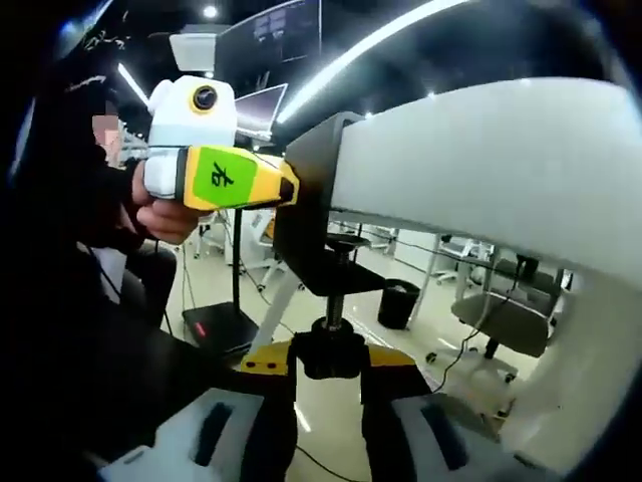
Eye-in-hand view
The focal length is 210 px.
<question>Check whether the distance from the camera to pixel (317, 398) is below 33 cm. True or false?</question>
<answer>false</answer>
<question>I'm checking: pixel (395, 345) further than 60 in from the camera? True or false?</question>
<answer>false</answer>
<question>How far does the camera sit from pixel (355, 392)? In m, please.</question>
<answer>0.738 m</answer>
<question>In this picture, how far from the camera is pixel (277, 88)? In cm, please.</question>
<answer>65.7 cm</answer>
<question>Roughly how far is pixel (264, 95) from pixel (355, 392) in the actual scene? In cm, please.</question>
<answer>129.1 cm</answer>
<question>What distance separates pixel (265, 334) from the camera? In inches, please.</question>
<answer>29.6 in</answer>
